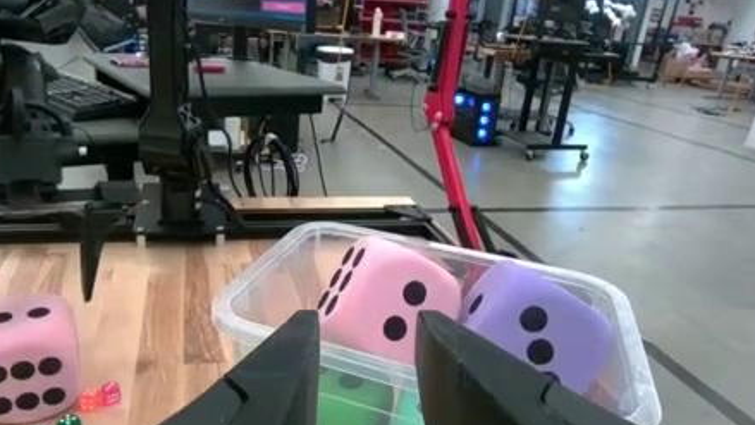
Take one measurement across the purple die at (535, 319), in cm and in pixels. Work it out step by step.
Real span ≈ 9.6 cm
Opposite edges: (475, 284), (606, 362)
Apparent span = √((606 − 475)² + (362 − 284)²) = 152 px
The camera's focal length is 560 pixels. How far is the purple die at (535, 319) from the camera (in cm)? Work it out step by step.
Depth = focal length × real span / apparent span = 560 × 9.6 / 152 = 35.4 cm
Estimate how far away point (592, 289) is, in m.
0.404
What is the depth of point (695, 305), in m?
2.554
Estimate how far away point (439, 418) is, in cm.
9.0
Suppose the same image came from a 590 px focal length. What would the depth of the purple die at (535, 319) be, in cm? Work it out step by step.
Depth = focal length × real span / apparent span = 590 × 9.6 / 152 = 37.3 cm
